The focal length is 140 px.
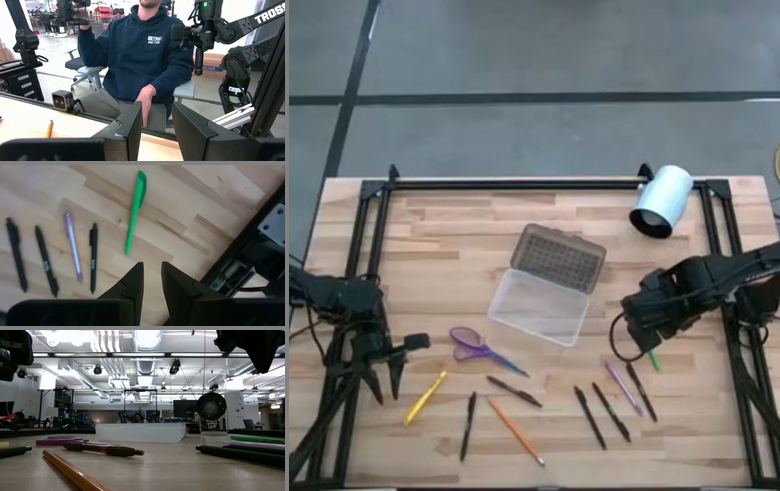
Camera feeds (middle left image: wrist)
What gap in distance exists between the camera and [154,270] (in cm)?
28.5

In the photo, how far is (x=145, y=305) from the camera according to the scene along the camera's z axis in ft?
1.043

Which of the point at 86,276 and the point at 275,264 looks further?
the point at 86,276

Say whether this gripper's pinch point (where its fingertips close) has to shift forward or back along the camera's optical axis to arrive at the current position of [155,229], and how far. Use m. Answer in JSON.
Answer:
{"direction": "forward", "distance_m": 0.145}

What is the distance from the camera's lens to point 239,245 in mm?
250

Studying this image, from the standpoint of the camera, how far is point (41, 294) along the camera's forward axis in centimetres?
28.6

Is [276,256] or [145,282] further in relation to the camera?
[145,282]

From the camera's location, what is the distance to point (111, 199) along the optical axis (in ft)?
0.753

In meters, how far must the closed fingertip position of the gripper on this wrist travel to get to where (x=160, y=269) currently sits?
0.180

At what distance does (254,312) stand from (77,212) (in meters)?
0.247

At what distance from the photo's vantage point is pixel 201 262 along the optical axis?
0.939 ft

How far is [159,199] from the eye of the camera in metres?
0.236

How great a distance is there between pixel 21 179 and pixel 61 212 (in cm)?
6.7

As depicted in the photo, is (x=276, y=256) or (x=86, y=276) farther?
(x=86, y=276)

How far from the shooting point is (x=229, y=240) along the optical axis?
10.75 inches

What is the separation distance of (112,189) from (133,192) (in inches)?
1.31

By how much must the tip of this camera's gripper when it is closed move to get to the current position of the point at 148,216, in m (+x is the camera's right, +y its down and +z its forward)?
(0.001, -0.067, 0.135)

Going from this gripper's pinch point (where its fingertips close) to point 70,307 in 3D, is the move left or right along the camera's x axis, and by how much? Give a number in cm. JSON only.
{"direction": "left", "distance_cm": 2.7}

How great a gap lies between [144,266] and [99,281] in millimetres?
93

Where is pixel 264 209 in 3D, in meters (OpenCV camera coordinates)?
(0.211, -0.060, 0.246)

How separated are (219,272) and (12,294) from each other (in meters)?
0.403

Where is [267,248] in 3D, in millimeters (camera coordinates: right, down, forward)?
(183, 6, 208)

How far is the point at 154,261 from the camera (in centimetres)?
27.7

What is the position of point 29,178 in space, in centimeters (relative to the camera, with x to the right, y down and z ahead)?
(-16.5, -9.7, 21.0)

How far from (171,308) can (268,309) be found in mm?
57
